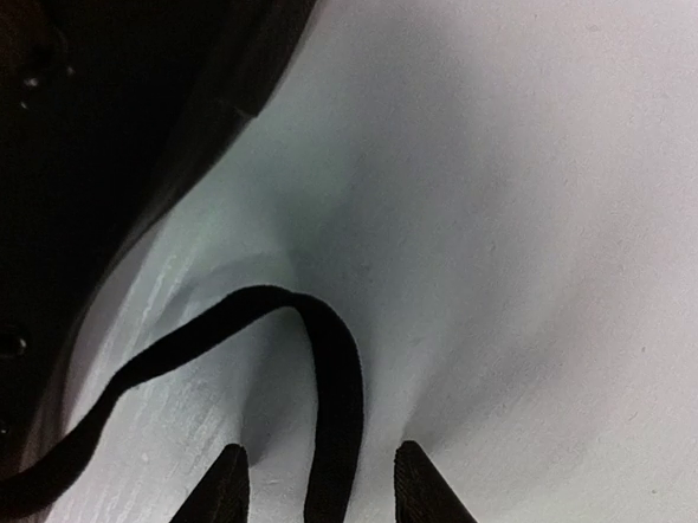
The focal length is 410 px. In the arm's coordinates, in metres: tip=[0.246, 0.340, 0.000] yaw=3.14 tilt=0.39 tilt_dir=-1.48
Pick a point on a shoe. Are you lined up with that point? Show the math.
Shoe: pixel (107, 84)
Going straight down, the gripper lands at: (331, 454)
Gap right in the image ≈ -0.030 m
Gap up in the image ≈ 0.079 m
Image right, in the arm's axes = (cos(yaw), sin(yaw)) = (cos(3.14), sin(3.14)) = (-1.000, 0.002)
Image up, in the arm's axes = (-sin(yaw), cos(yaw)) = (-0.002, -1.000)
Move = gap right × image right + gap up × image up = -0.030 × (-1.000, 0.002) + 0.079 × (-0.002, -1.000) = (0.030, -0.079) m
Goal = tip + move = (0.246, 0.340) + (0.030, -0.079) = (0.276, 0.261) m
Distance to move = √(0.030² + (-0.079)²) = 0.085 m
Lined up (within 0.02 m)? 0.085 ≥ 0.02, so no
